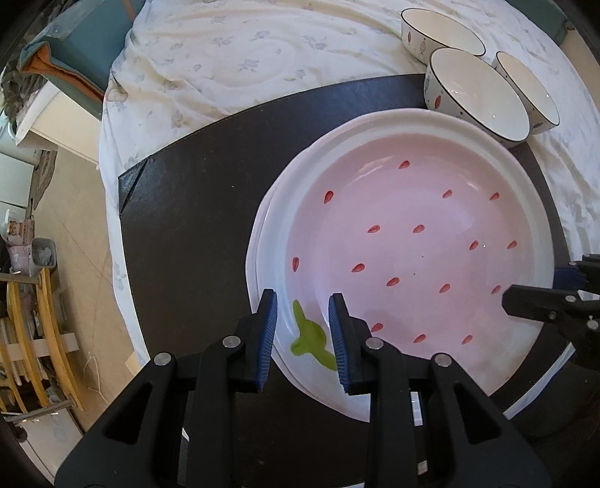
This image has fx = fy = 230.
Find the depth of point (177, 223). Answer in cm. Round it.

18

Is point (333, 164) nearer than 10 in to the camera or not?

Yep

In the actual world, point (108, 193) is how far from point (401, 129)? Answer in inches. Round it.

11

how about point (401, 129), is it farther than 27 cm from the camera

Nope

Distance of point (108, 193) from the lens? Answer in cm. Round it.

19

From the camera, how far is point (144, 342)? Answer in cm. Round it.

17

